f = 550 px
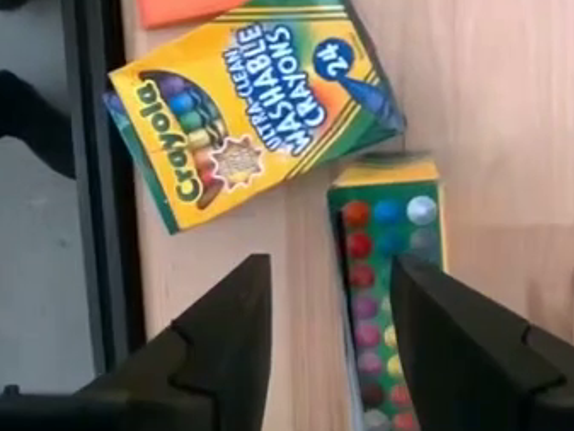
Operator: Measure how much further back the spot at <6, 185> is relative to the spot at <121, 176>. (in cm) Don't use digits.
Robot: Ninety-seven centimetres
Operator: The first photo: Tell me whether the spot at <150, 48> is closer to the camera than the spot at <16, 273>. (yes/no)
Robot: Yes
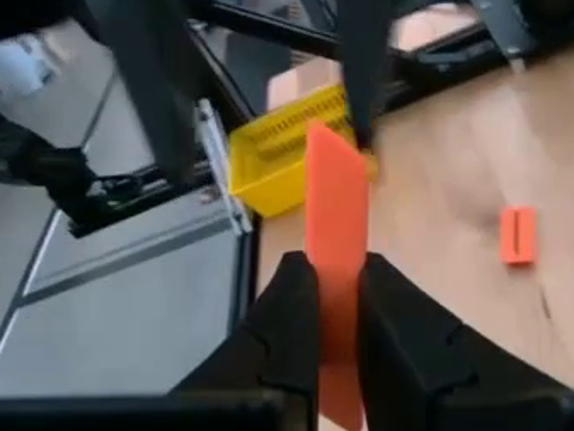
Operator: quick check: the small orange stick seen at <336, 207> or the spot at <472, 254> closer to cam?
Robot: The small orange stick seen at <336, 207>
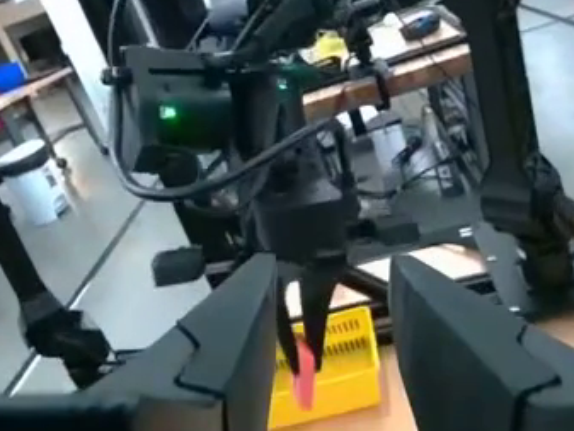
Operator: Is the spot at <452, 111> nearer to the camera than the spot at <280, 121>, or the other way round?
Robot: The spot at <280, 121>
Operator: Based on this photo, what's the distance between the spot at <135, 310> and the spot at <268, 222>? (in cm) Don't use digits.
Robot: Two hundred fifty-five centimetres
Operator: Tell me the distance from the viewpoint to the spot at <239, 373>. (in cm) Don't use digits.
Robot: Seven centimetres
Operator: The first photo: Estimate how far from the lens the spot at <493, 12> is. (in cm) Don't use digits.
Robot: Twenty-one centimetres
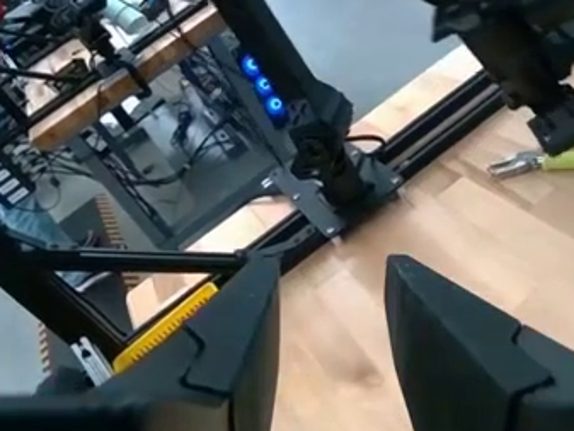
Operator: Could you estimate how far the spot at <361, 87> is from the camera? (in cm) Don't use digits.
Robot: Two hundred sixty-seven centimetres
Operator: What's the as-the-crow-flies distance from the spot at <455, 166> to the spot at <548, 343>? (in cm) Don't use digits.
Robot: Sixty-eight centimetres
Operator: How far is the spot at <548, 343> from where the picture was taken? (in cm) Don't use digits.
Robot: Seven centimetres
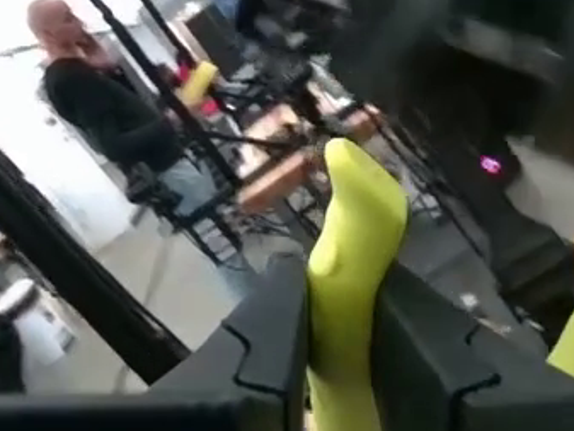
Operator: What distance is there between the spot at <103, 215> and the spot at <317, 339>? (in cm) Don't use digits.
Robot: Five hundred eighty-one centimetres
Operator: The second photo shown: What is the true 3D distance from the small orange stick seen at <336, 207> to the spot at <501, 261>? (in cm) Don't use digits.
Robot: Thirty-six centimetres
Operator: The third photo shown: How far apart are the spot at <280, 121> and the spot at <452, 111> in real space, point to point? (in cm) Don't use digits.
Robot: Two hundred sixty-six centimetres
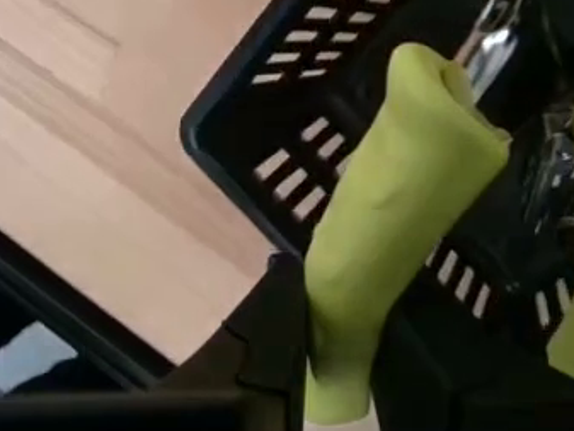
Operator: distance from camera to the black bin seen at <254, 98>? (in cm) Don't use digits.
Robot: Thirteen centimetres
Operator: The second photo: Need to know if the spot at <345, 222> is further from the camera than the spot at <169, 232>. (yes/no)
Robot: No
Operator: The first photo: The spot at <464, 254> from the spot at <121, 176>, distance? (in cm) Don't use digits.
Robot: Sixteen centimetres
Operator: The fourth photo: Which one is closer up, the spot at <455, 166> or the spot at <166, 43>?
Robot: The spot at <455, 166>
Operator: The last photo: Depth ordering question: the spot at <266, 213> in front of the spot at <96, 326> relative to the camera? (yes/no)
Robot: Yes
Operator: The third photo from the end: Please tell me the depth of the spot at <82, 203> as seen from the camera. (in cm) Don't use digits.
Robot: Two hundred ninety-four centimetres
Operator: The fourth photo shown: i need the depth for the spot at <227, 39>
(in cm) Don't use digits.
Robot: Two hundred forty-two centimetres
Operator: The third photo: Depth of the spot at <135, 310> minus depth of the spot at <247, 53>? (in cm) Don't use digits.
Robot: Two hundred forty-one centimetres
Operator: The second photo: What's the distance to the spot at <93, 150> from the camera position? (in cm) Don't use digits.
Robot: Three hundred three centimetres
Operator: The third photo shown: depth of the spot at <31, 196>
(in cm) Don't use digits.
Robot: Four hundred twenty-six centimetres
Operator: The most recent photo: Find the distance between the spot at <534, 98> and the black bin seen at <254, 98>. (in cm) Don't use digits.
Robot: Seven centimetres
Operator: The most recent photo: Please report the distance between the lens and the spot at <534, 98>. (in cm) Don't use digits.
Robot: Fourteen centimetres
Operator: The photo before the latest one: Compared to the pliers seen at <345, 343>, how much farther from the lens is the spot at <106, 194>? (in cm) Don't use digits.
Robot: Five hundred forty-three centimetres
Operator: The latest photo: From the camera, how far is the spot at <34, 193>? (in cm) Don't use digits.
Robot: Twenty-five centimetres
